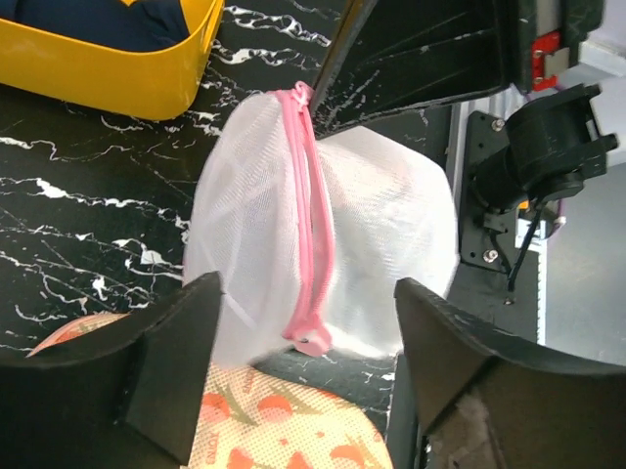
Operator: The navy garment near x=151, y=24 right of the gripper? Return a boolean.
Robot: False
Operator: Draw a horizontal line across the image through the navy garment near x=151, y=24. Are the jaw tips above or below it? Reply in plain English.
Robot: In the image, the jaw tips are below the navy garment near x=151, y=24.
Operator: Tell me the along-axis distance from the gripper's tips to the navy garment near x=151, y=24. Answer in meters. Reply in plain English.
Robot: The forward distance from the fingertips along the gripper's pointing direction to the navy garment near x=151, y=24 is 0.344 m.
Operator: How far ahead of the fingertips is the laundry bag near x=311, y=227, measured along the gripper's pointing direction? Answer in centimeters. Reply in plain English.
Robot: The remaining forward travel before the fingers are even with the laundry bag near x=311, y=227 is 2.6 cm.
